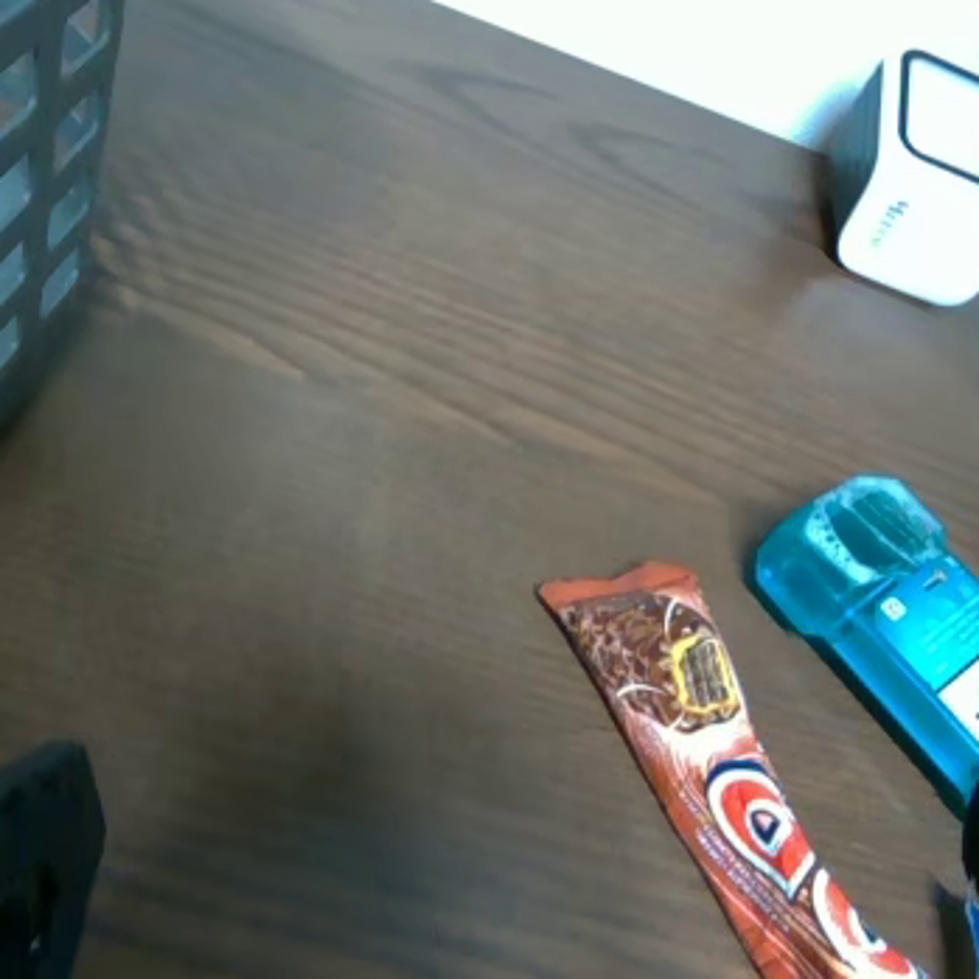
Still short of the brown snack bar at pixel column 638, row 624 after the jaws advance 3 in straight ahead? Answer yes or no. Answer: Yes
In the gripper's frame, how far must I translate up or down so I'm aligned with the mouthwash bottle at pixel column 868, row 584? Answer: 3.4 in down
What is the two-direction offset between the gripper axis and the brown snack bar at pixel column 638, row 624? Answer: 1.3 in right; 3.3 in down
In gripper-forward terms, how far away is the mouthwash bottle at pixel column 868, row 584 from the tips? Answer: Approx. 6.9 in
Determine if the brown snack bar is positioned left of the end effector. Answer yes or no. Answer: No
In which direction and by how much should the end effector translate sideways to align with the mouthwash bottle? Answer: 4.3 in right
